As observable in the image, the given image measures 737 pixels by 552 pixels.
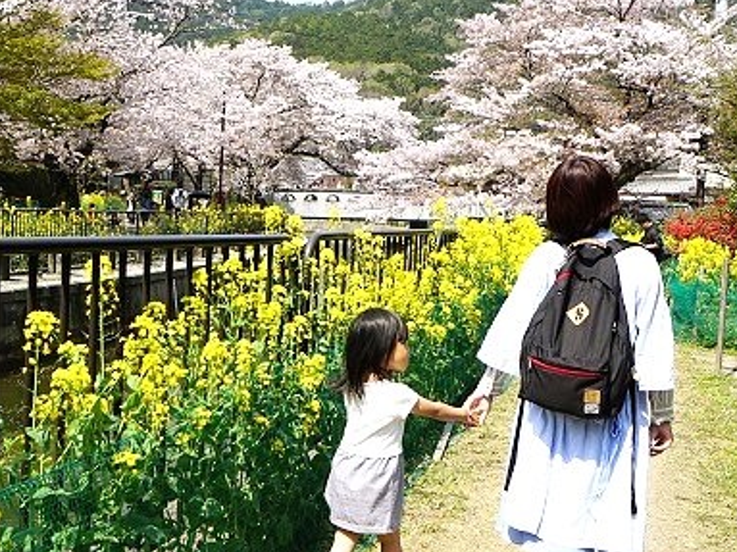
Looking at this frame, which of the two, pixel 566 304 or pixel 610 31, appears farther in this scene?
pixel 610 31

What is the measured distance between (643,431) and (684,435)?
4091 mm

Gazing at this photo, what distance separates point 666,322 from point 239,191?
36.7 metres

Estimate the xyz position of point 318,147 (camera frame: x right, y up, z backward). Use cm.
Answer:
(-181, 464, -3735)

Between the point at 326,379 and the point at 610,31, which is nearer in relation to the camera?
the point at 326,379

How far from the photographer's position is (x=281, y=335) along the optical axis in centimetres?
470

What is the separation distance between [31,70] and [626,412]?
20615 millimetres

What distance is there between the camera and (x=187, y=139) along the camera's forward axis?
3403 centimetres

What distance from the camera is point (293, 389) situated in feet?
13.9

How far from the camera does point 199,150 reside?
3481 centimetres

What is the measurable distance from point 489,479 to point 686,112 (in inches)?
776

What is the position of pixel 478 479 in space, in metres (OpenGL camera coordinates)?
(0.59, -1.11, -5.77)

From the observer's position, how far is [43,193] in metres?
36.6

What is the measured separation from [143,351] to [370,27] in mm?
76072

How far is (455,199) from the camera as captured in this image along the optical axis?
83.1 ft

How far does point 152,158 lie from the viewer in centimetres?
3466

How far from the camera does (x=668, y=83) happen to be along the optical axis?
2366 cm

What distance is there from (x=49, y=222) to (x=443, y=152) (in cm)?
1017

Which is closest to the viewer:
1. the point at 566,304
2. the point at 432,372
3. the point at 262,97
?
the point at 566,304

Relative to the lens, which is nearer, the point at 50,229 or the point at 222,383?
the point at 222,383

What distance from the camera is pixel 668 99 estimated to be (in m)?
23.8

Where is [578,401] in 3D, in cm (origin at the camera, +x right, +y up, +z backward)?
(65, -39, -332)

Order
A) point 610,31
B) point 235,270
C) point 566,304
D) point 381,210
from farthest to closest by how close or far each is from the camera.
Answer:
point 381,210 > point 610,31 > point 235,270 > point 566,304
